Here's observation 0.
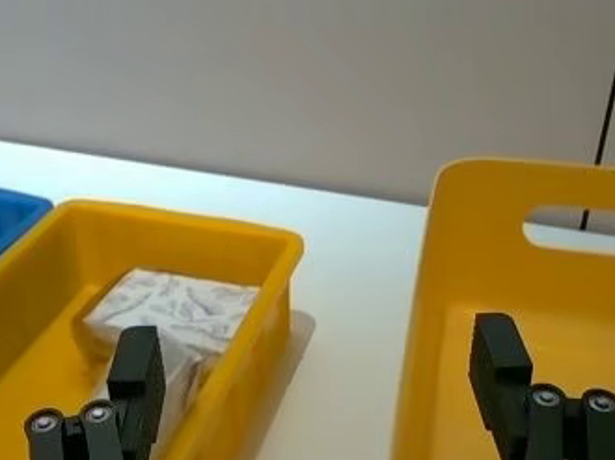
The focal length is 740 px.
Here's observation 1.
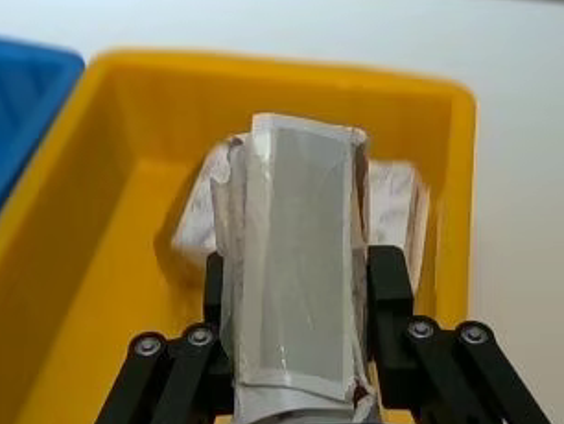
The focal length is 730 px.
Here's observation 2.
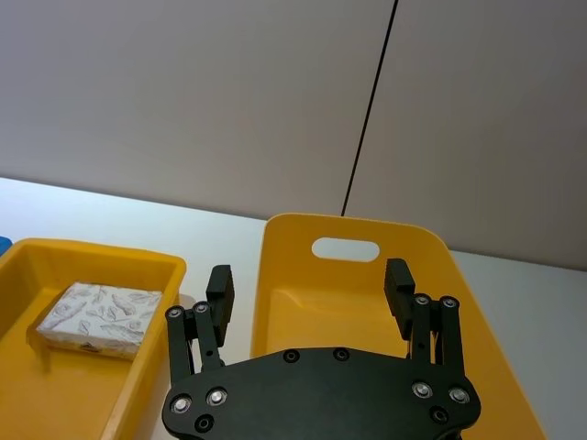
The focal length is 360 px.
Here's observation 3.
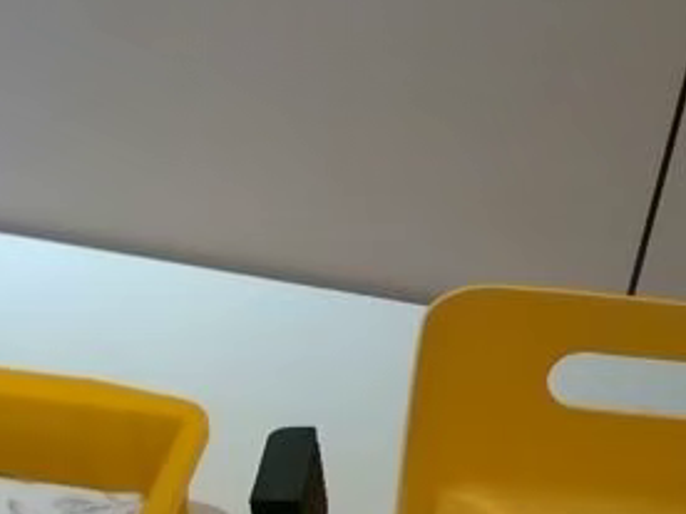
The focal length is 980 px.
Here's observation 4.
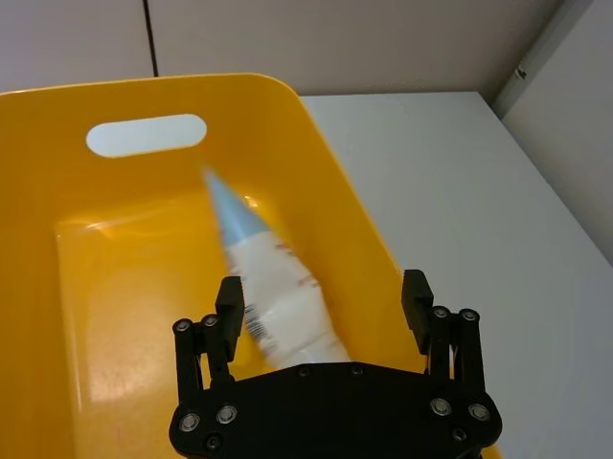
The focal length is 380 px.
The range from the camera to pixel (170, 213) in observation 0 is 48.6 cm.
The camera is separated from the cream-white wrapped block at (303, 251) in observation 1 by 14.1 cm.
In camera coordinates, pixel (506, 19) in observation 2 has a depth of 34.0 cm.
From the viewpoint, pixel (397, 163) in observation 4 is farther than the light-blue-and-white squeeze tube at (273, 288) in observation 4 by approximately 15.4 cm.
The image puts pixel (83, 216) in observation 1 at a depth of 32.7 cm.
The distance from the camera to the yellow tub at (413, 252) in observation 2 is 41.7 cm.
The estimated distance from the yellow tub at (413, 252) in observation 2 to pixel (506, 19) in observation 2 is 25.0 cm.
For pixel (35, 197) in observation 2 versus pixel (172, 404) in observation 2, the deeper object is pixel (35, 197) in observation 2.
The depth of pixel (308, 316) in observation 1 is 13.7 cm.
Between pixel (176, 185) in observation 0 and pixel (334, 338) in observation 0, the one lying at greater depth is pixel (176, 185) in observation 0.
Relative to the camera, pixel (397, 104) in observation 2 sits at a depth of 40.9 cm.
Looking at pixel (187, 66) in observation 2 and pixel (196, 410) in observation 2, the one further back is pixel (187, 66) in observation 2.
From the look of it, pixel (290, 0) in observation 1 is 46.8 cm from the camera.
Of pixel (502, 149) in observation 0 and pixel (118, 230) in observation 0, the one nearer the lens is pixel (118, 230) in observation 0.
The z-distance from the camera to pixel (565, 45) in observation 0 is 51.0 cm.
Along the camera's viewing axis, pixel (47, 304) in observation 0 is 48.6 cm out.
